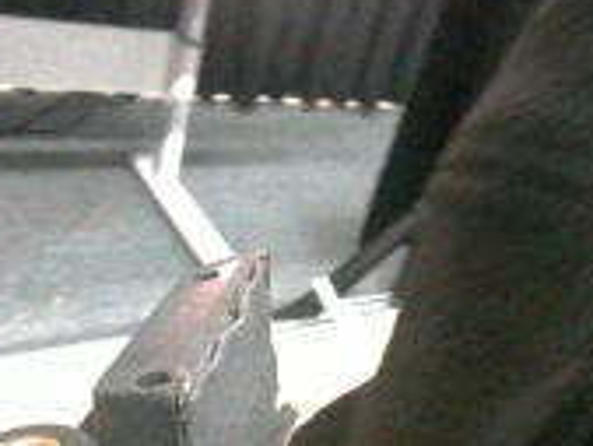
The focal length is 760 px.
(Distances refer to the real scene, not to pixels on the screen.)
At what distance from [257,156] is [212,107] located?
0.30 metres

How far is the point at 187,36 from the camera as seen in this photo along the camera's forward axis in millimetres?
1703

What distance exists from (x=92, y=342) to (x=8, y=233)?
0.36m

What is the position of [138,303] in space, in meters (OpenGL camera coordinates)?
(-0.300, -0.160, -1.533)

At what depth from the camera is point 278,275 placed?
1.69 meters

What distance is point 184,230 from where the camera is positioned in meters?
1.73

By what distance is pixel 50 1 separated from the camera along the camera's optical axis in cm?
191.3

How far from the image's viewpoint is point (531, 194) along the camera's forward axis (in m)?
0.08

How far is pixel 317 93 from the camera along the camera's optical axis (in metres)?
2.50

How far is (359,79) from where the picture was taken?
8.341ft

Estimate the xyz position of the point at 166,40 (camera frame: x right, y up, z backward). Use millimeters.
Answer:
(-267, 386, -1723)

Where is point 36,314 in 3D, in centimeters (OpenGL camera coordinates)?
(-46.1, -16.8, -144.6)

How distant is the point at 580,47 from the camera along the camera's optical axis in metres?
0.08

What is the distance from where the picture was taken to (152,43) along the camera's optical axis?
171.7 centimetres
